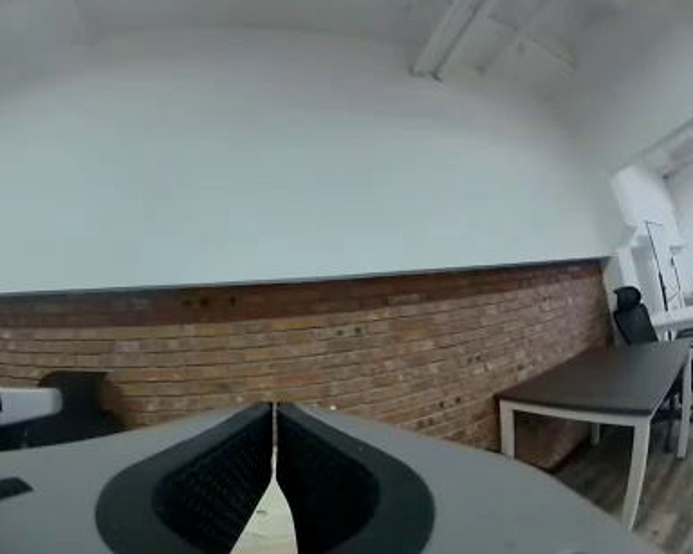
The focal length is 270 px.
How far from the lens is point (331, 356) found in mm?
1149

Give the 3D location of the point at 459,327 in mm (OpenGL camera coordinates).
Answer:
(586, -258, -1412)

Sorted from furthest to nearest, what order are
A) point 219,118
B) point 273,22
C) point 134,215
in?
1. point 273,22
2. point 219,118
3. point 134,215

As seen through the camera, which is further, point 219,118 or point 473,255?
point 473,255

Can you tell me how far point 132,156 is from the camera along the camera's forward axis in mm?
891

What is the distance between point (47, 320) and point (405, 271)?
1600 mm

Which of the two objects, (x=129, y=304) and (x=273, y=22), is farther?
(x=273, y=22)

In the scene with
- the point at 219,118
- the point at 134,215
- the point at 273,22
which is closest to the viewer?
the point at 134,215

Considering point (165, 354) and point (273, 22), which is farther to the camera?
point (273, 22)

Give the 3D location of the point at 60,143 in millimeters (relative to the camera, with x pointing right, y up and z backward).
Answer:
(-1304, 647, -762)

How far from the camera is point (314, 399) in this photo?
108.2 centimetres

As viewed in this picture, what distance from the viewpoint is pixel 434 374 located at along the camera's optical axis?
130.1 cm

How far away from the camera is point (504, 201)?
1.576 metres

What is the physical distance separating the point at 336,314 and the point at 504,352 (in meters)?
1.017

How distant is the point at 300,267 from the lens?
1043mm

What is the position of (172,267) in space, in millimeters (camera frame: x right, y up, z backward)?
(-632, 31, -867)

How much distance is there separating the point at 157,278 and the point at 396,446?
1030 mm

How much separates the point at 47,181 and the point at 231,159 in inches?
34.43

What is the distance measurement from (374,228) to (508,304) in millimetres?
987

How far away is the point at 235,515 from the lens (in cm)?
7.5

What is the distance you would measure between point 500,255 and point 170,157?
1.698 m

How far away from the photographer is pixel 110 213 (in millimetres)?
813

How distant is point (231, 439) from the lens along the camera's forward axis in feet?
0.249
